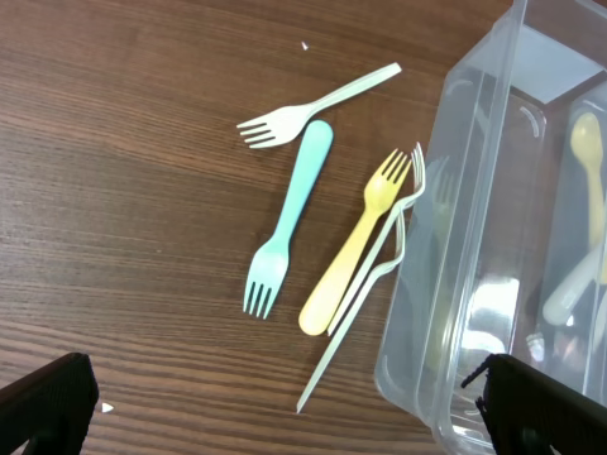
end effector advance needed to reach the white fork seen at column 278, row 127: 24.7 cm
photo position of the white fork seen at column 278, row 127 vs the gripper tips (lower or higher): higher
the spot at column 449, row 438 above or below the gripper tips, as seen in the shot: below
